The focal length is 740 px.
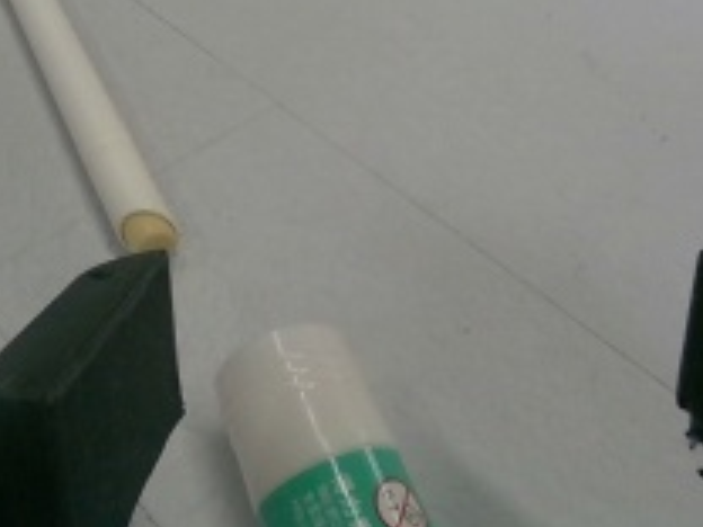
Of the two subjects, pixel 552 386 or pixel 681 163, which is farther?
pixel 681 163

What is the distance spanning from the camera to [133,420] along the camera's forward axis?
83 millimetres

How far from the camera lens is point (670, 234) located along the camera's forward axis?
0.181m

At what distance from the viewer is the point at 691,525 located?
13.5cm

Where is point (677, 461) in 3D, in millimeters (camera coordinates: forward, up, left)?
(143, -39, -64)

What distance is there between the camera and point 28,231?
17.3 cm

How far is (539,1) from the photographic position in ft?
0.798

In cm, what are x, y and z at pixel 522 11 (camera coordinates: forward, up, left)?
(23.9, 8.3, -5.6)

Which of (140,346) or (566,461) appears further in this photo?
(566,461)

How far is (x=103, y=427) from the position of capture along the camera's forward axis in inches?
2.92

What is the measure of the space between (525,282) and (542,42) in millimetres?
98

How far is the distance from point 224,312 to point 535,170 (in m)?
0.090

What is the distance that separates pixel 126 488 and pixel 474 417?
0.083 m

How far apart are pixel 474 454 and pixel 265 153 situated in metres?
0.094

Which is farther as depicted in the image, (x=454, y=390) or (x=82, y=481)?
(x=454, y=390)

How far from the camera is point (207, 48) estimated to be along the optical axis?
21.9cm

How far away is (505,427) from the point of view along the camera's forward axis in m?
0.146
